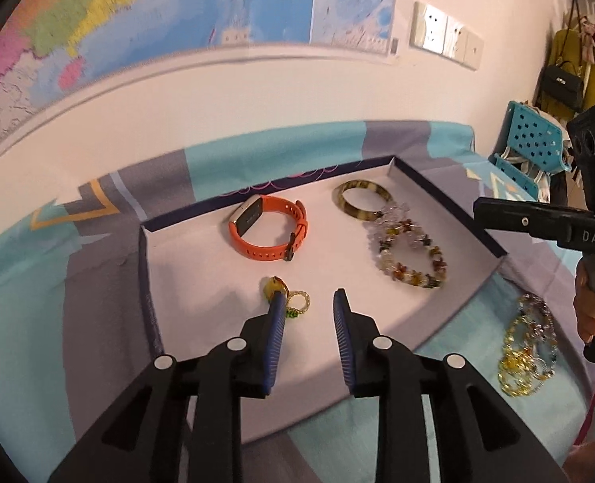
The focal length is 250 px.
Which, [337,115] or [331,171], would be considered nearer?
[331,171]

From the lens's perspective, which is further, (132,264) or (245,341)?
(132,264)

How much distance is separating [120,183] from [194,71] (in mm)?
146

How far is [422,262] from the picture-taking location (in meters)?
0.203

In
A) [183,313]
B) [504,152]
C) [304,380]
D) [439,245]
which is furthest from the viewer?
[504,152]

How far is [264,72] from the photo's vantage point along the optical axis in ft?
0.761

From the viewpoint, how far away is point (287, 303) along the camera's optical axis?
0.576 feet

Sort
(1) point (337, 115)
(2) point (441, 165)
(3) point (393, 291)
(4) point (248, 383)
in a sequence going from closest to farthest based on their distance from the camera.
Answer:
(4) point (248, 383), (3) point (393, 291), (1) point (337, 115), (2) point (441, 165)

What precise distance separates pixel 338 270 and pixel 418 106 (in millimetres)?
366

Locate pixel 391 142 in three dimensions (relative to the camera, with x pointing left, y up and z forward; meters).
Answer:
(-0.155, 0.164, 0.362)

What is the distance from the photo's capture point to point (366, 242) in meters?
0.220

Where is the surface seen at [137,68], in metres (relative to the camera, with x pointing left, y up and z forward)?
(0.165, 0.172, 0.162)

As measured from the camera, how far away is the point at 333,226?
0.754ft

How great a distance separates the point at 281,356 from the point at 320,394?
0.120 feet

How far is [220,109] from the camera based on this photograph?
0.241m

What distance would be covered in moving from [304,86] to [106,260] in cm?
30.2

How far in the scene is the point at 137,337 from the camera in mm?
146

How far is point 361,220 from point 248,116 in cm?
17.9

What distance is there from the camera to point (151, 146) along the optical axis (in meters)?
0.229

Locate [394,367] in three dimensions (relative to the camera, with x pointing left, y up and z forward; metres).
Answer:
(-0.029, -0.039, 0.064)

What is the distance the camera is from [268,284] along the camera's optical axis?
0.176 meters

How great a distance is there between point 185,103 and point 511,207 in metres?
0.312

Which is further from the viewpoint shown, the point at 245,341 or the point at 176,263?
the point at 176,263
